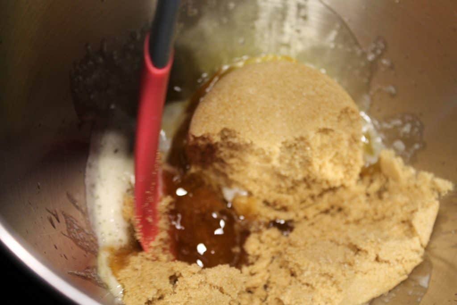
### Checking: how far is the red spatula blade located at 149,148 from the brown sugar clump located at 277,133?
Straight line: 5.3cm.

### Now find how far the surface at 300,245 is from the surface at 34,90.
Roughly 12.1cm in a straight line.

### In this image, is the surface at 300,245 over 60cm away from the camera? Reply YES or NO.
NO

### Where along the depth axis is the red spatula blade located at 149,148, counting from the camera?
Estimated at 27.2cm.

